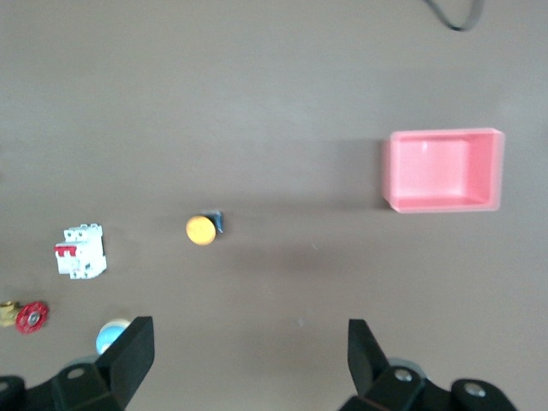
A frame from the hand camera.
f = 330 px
### Test item: indicate whether the yellow button near column 200, row 230 is located left or right of the gripper.
left

### From the tips of the fingers, how far forward along the approach axis is the yellow button near column 200, row 230? Answer in centimeters.
31.0 cm

